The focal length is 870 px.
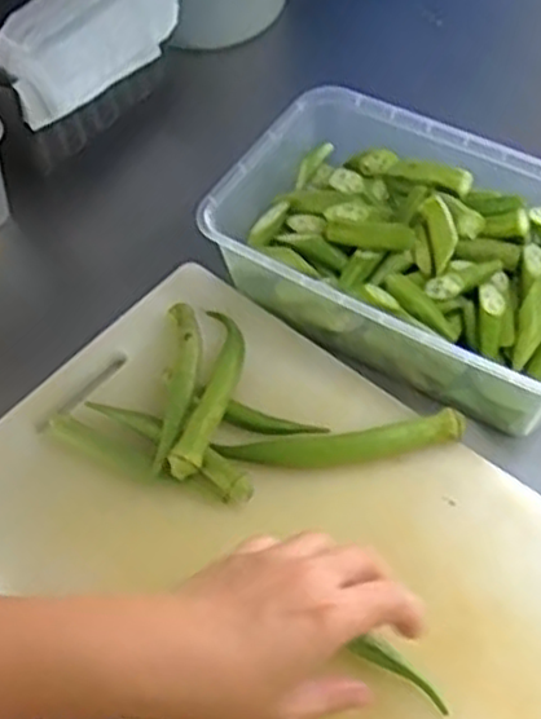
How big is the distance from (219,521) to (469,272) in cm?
21.1

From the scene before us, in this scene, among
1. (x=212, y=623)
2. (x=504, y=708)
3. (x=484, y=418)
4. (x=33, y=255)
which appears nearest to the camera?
(x=212, y=623)

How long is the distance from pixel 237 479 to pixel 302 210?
0.20 meters

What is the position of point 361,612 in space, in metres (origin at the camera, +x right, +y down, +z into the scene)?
(0.040, 0.111, 0.375)

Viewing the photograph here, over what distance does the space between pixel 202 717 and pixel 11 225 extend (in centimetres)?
43.3

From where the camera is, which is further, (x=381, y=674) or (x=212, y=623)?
(x=381, y=674)

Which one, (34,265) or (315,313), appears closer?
(315,313)

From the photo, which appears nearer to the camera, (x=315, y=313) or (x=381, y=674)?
(x=381, y=674)

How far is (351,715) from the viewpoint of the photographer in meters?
0.42

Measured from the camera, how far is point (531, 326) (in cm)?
51.8

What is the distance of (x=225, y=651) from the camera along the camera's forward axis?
348 mm

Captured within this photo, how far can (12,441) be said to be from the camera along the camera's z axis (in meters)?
0.53

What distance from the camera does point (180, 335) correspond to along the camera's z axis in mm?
540

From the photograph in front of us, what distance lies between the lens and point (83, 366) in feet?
1.87

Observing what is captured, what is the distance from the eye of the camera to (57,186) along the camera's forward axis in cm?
67.3

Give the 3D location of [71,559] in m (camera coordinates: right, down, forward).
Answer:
(-0.111, 0.112, 0.476)

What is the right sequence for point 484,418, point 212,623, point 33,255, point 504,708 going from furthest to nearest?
point 33,255 → point 484,418 → point 504,708 → point 212,623

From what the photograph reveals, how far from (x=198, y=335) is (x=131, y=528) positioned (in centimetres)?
13.1

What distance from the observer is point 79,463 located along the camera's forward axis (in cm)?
51.4

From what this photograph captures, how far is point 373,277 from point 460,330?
0.206 ft

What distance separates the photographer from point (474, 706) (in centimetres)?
43.0

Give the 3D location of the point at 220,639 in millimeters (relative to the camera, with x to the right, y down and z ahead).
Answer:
(-20, 115, 349)

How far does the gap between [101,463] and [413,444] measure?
0.602 feet
